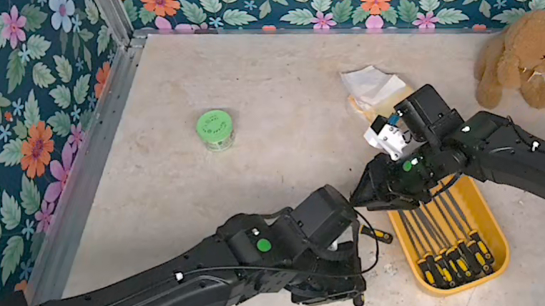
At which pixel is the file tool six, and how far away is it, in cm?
(438, 261), 87.7 cm
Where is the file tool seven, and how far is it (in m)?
(427, 259), 0.877 m
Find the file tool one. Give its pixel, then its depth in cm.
(480, 249), 88.7 cm
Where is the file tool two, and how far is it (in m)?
(470, 252), 0.886 m
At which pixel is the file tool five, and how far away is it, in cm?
(445, 258), 87.7 cm
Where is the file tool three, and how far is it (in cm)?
(455, 247), 89.4 cm
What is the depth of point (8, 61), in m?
0.879
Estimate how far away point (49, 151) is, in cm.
98.8
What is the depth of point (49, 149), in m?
0.991
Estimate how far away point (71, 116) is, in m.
1.073
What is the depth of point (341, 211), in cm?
61.6
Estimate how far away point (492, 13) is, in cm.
123.0
